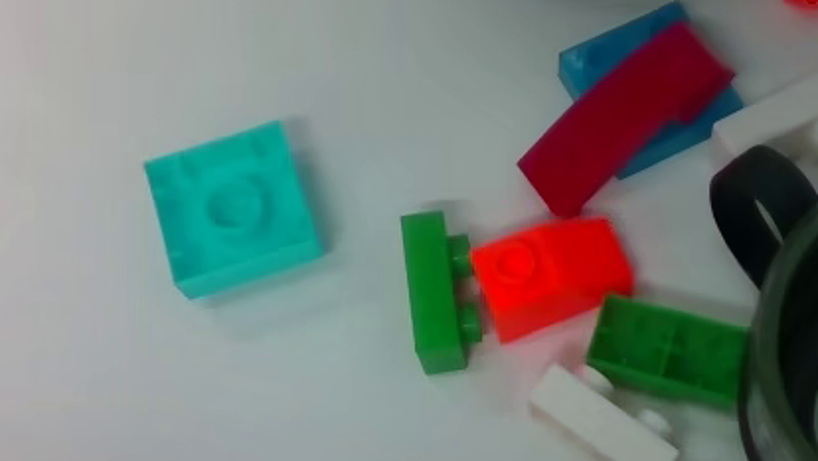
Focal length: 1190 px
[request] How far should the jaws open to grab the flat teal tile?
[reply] 3.2 centimeters
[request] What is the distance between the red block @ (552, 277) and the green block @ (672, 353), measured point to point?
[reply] 2.9 centimeters
